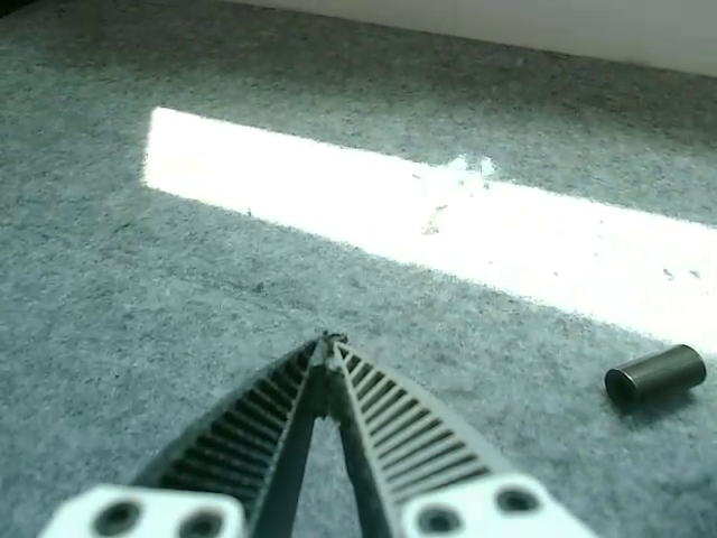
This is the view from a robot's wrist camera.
What depth does the camera see the dark sleeve seen at 658,376 at (m)? A rough figure will do. 0.20 meters
What depth does the camera see pixel 452,283 at (m)? A rough figure will do. 0.25 meters
Is pixel 667,335 more distant from the camera than 0.4 meters? Nope
Camera distance of pixel 536,144 (m)? A rough figure will do. 0.32 meters
How long would a straight line from pixel 620,373 to pixel 709,170 be (m)? A rough figure will do. 0.18 meters
is pixel 380,193 closer than 0.2 meters to the camera Nope
Say the depth of pixel 365,408. I need it in m. A rough figure will do. 0.10 meters
